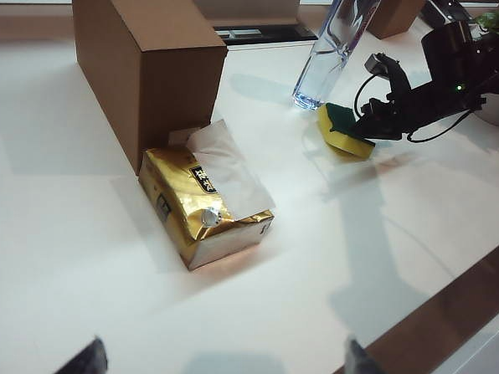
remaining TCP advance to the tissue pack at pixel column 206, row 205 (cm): 28.0
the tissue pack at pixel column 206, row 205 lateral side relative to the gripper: left
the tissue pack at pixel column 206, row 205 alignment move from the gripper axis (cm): 5.1 left, 11.6 down
